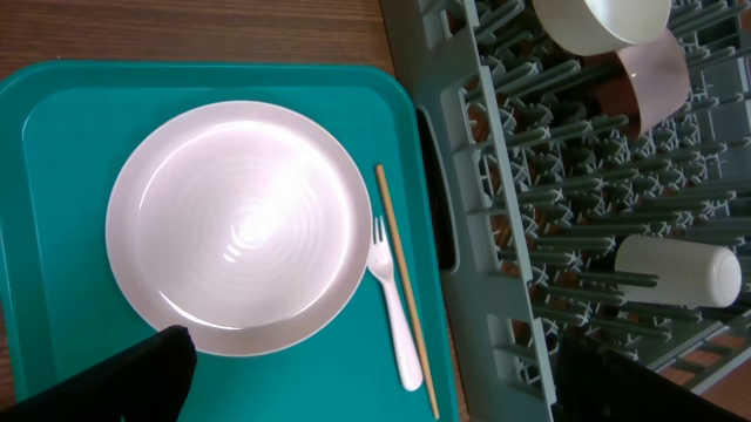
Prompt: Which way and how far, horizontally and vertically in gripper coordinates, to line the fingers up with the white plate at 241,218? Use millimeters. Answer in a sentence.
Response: To line the gripper up with the white plate at 241,218 in its own frame, it should move 103 millimetres to the left and 60 millimetres down.

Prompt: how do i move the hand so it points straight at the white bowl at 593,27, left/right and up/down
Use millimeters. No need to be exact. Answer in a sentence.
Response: In the plane at right angles to the fingers, the tool must move to align with the white bowl at 593,27 by 156 millimetres to the right and 72 millimetres up.

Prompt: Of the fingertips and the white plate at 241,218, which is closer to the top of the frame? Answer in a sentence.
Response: The white plate at 241,218 is closer to the top edge than the fingertips.

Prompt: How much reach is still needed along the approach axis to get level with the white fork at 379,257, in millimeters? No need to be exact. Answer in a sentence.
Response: For the fingertips to be even with the white fork at 379,257, the arm must advance 208 millimetres.

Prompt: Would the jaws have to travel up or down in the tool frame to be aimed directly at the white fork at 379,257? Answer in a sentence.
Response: For pointing at the white fork at 379,257, the required vertical shift in the gripper's own frame is down.

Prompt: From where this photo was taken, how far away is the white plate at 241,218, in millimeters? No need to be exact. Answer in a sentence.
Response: In this image, the depth of the white plate at 241,218 is roughly 290 millimetres.

